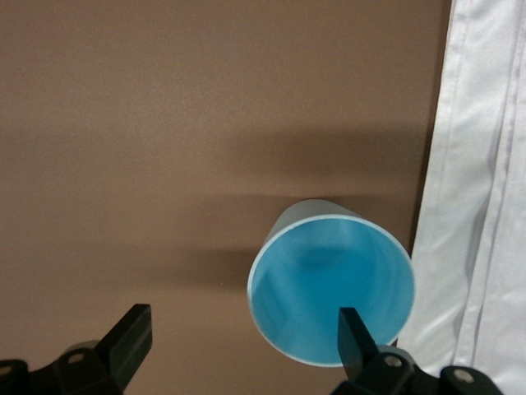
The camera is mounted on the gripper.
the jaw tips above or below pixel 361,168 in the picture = below
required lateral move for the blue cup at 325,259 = right
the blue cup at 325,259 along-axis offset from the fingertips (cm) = 6
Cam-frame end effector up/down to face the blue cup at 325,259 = up
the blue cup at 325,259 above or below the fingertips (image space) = above
